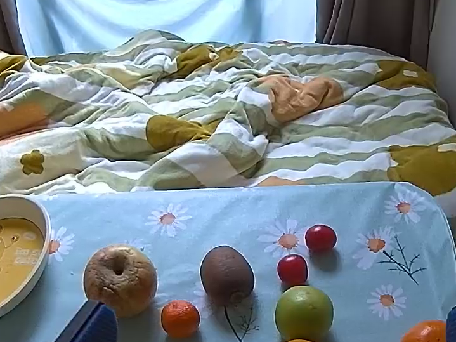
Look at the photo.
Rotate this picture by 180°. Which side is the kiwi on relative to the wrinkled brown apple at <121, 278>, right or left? left
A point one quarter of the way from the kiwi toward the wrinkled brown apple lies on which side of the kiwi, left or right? left
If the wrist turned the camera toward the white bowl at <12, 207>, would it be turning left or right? left
